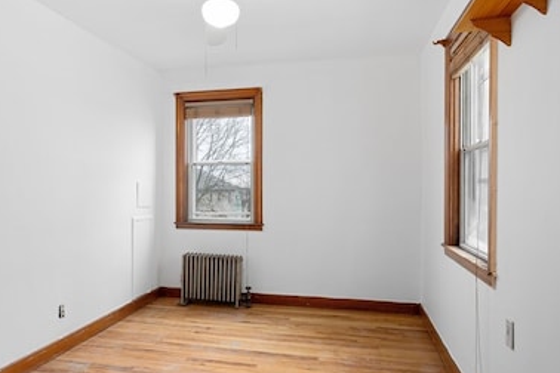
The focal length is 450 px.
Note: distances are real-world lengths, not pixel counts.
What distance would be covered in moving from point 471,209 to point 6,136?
3123 mm

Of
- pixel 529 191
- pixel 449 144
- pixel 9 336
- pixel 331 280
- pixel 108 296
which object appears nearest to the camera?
pixel 529 191

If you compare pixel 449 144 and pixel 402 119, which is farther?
pixel 402 119

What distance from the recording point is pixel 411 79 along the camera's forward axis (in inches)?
184

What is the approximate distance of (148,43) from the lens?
408cm

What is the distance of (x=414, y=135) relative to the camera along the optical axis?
465 cm

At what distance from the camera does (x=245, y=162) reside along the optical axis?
5.04 metres

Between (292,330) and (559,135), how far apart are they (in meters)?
2.97

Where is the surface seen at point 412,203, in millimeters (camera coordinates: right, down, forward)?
(1319, 169, 4668)

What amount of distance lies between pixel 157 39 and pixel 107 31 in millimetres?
432

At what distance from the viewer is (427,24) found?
375 centimetres

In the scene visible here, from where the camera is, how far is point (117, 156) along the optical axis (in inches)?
166

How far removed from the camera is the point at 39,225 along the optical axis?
3.13 m

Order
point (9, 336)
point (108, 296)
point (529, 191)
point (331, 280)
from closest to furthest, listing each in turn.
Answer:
point (529, 191), point (9, 336), point (108, 296), point (331, 280)

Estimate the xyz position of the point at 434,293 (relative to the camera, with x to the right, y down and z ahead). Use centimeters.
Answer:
(127, 89, 387)

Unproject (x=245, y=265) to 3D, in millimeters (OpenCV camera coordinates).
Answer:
(-391, 863, 4949)

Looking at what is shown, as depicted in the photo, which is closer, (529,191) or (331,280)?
(529,191)

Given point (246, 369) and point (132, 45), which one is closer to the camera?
point (246, 369)

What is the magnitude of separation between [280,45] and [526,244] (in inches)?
117

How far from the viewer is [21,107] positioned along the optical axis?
2.95 metres

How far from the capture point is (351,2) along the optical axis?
3.25 meters

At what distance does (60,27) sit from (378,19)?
2.46 m

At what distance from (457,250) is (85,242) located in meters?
2.85
